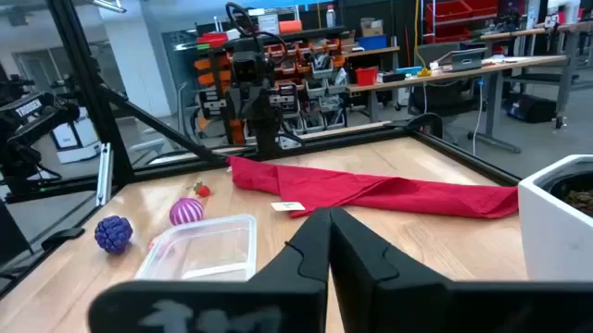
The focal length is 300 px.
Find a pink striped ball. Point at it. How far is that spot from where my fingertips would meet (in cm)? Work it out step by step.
Where the fingertips would meet: pixel (326, 218), depth ≈ 10.9 cm
Pink striped ball: pixel (186, 213), depth ≈ 46.9 cm
Ahead = object depth - fingertip depth = 46.9 - 10.9 = 36.0 cm
Right of the fingertips ≈ -18.5 cm
Down from the fingertips ≈ 5.3 cm
Total distance = √(ahead² + right² + down²) = √(36.0² + (-18.5)² + 5.3²) = 40.8 cm
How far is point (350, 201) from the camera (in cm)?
47.8
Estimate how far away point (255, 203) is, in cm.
53.7
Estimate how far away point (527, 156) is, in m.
2.495
